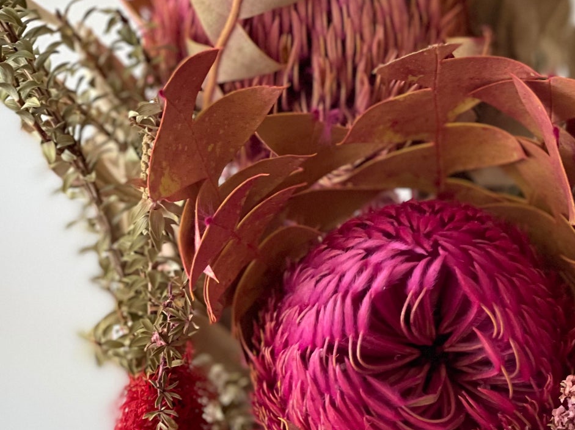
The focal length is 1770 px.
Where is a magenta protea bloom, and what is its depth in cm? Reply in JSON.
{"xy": [417, 353], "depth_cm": 42.0}
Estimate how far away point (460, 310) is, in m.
0.420
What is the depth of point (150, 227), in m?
0.418
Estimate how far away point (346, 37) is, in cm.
46.1
